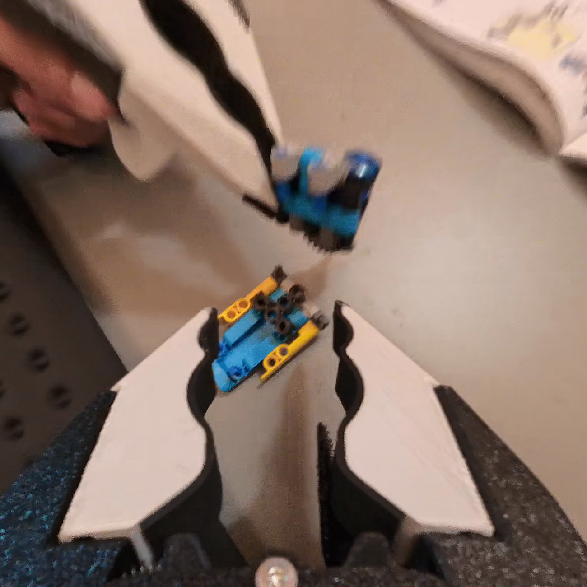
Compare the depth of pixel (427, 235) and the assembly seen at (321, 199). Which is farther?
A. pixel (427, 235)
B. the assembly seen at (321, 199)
A
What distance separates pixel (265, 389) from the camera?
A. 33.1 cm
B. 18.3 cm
B
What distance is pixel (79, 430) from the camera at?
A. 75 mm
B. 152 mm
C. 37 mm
A
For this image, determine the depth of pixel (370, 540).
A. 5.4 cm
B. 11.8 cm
A
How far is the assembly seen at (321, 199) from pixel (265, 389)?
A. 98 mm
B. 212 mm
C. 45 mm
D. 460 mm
A
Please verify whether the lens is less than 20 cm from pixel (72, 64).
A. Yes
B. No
A
